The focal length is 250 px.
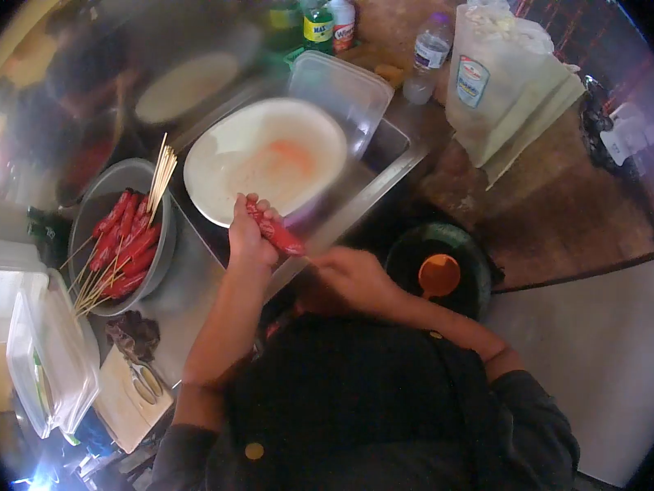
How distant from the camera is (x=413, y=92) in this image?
543mm

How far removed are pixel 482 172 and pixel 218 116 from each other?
2.528 feet

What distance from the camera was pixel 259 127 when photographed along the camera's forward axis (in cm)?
55.4

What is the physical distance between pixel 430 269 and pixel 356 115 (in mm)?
663

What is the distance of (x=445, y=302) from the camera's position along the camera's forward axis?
94.7cm

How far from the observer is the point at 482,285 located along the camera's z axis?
827 millimetres

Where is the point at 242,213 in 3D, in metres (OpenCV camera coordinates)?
(-0.120, -0.045, 0.342)

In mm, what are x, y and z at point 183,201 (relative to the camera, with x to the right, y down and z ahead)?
(-316, -98, 487)

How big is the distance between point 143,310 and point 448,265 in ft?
3.35

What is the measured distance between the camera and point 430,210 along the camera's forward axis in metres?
0.89

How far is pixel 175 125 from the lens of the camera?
1.731 feet

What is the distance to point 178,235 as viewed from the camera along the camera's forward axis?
0.46 meters

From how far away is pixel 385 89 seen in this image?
0.46 metres

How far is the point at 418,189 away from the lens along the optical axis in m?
0.86

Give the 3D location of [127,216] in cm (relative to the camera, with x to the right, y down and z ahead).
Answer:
(-43.4, -6.4, 41.8)
